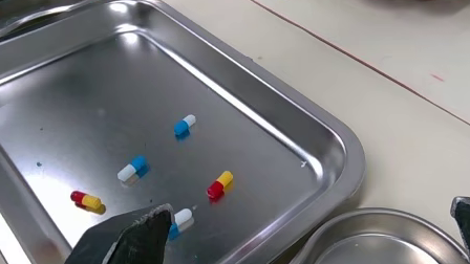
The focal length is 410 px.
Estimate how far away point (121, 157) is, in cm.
28.9
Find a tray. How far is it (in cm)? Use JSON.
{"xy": [47, 109], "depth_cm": 32.0}
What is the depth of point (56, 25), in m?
0.359
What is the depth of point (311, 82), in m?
0.336
